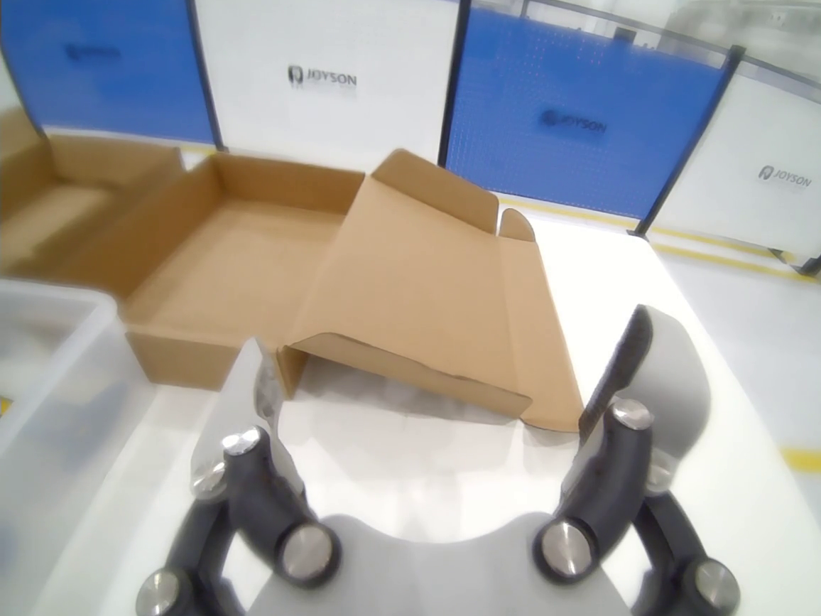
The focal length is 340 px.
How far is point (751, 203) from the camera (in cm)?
235.6
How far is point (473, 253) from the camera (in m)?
0.45
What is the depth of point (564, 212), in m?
2.45
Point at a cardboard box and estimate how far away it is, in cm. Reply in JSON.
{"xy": [389, 272], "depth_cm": 34.8}
